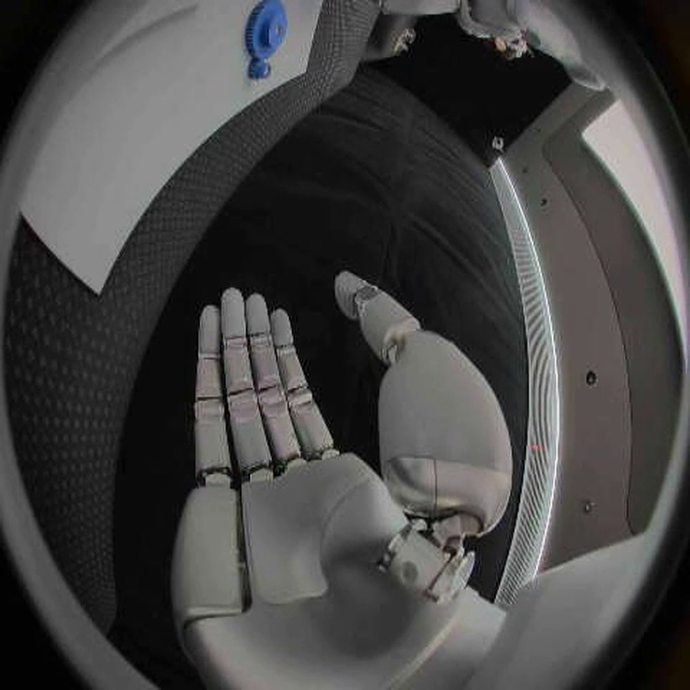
Operator: Which is more close to camera, the surface at (190,187) or the surface at (250,145)? Reply in plain English.
Robot: It looks like the surface at (190,187) is nearer.
Operator: Which is more close to camera, the surface at (229,183) or the surface at (171,256)? Reply in plain English.
Robot: It looks like the surface at (171,256) is nearer.
Operator: Which is more close to camera, the surface at (201,164) or the surface at (213,171)? Reply in plain English.
Robot: It looks like the surface at (201,164) is nearer.
Operator: Find the distance between the surface at (252,140) and the camera. Report lengths in inches. Reply in plain English.
Robot: I'd estimate 8.0 inches.
